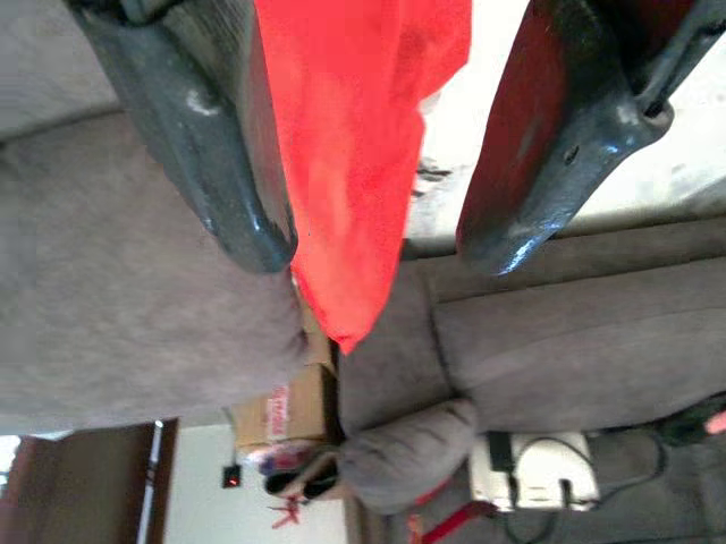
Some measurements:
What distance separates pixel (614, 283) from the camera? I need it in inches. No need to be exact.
Approximately 39 in.
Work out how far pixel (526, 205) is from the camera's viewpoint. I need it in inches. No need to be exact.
Approximately 3 in.
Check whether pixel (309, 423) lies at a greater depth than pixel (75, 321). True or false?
True.
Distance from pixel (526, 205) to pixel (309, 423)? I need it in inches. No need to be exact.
Approximately 43 in.
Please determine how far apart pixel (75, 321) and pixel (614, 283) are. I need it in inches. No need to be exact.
Approximately 40 in.
